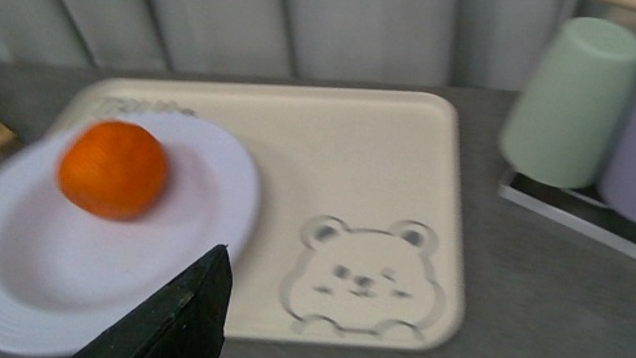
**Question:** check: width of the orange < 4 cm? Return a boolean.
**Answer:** False

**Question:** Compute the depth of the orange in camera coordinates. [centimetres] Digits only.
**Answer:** 39.8

